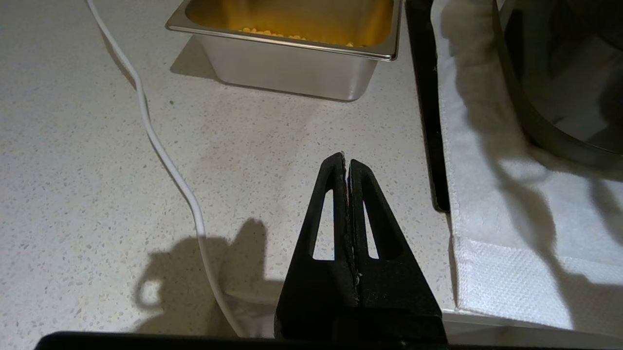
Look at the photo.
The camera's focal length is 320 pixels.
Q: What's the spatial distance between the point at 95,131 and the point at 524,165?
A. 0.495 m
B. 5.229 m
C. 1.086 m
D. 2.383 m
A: A. 0.495 m
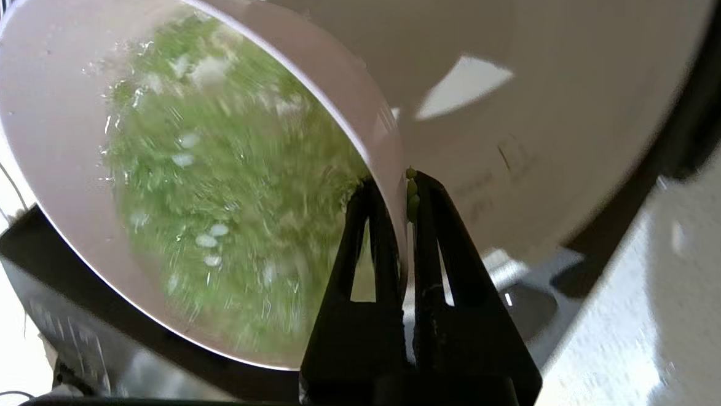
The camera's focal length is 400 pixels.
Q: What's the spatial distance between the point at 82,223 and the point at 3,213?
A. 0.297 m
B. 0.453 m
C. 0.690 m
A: B. 0.453 m
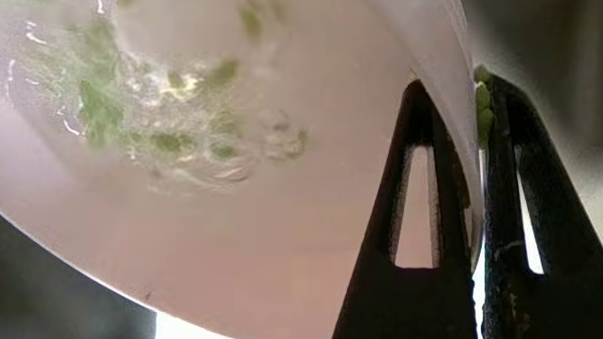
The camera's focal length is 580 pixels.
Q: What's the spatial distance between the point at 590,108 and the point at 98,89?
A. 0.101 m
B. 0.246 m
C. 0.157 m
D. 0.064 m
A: B. 0.246 m
